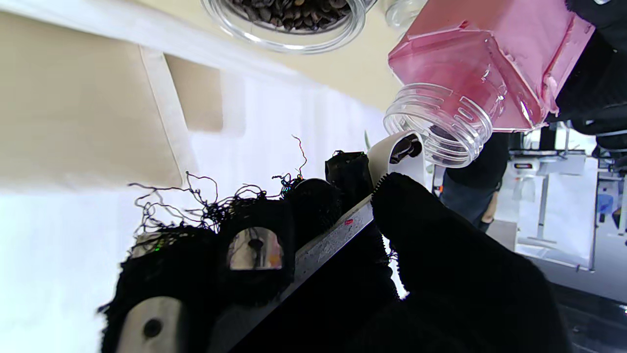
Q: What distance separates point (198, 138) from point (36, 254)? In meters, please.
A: 0.25 meters.
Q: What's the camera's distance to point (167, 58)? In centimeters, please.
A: 42 centimeters.
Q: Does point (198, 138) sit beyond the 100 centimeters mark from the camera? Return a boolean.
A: False
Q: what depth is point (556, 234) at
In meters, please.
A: 2.99 meters.
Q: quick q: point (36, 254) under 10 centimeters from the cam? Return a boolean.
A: False
